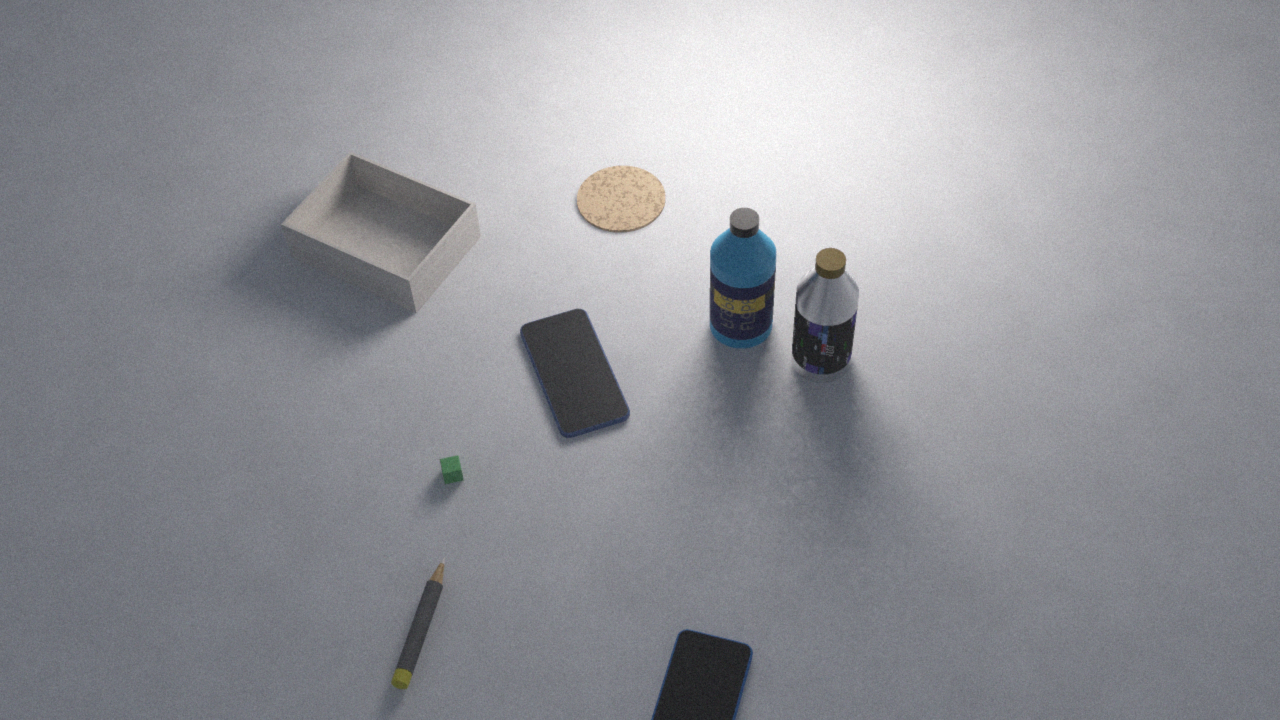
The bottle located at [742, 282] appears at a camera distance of 1.59 m.
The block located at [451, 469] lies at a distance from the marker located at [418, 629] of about 0.18 m.
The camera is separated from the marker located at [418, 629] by 1.46 m.
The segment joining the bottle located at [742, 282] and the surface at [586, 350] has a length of 0.19 m.
